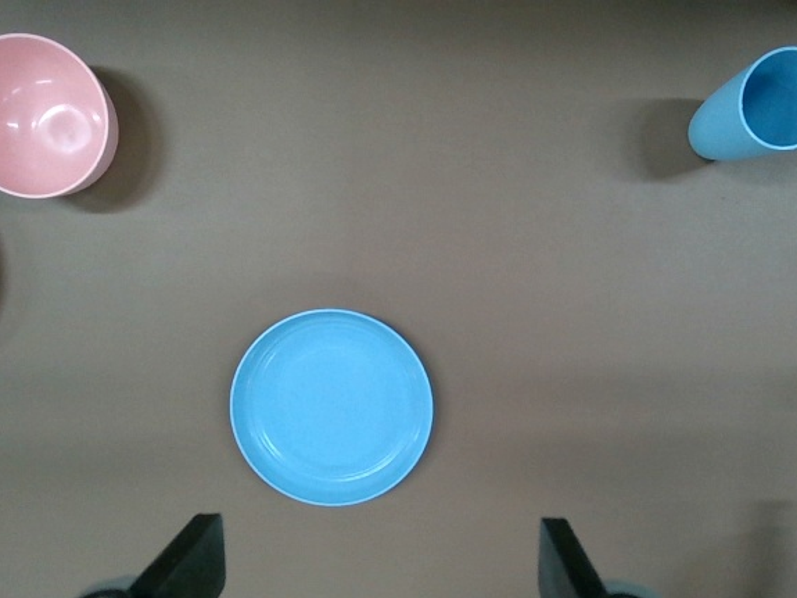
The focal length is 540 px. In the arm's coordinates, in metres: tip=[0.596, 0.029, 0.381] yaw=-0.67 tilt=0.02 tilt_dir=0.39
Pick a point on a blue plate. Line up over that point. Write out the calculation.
Blue plate: at (330, 391)
Going straight down, the gripper lands at: (403, 360)
Error right in the image ~ -0.074 m
Error up in the image ~ -0.032 m
Image right, in the arm's axes = (cos(yaw), sin(yaw)) = (cos(-0.67), sin(-0.67)) = (0.784, -0.621)
Image up, in the arm's axes = (-sin(yaw), cos(yaw)) = (0.621, 0.784)
Move = error right * image right + error up * image up = -0.074 * (0.784, -0.621) + (-0.032) * (0.621, 0.784) = (-0.078, 0.021) m
Target = tip + move = (0.596, 0.029) + (-0.078, 0.021) = (0.518, 0.050) m
Distance to move = sqrt((-0.078)**2 + 0.021**2) = 0.081 m
Lined up before the move (within 0.02 m)? 0.081 >= 0.02, so no
